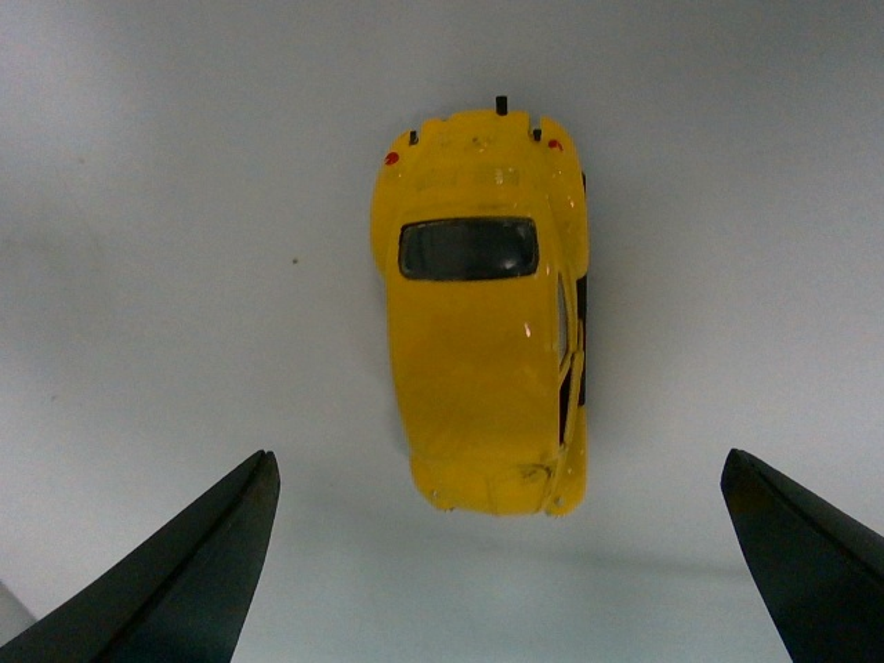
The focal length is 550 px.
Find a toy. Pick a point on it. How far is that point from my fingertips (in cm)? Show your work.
Where the fingertips would meet: at (489, 455), depth ≈ 10.2 cm
Toy: at (479, 234), depth ≈ 9.8 cm
Ahead = object depth − fingertip depth = 9.8 − 10.2 = -0.4 cm
Right of the fingertips ≈ -0.2 cm
Down from the fingertips ≈ -4.0 cm
Total distance = √(ahead² + right² + down²) = √((-0.4)² + (-0.2)² + (-4.0)²) = 4.0 cm
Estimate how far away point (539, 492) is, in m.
0.120
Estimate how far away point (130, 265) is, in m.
0.159
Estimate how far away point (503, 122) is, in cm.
10.6
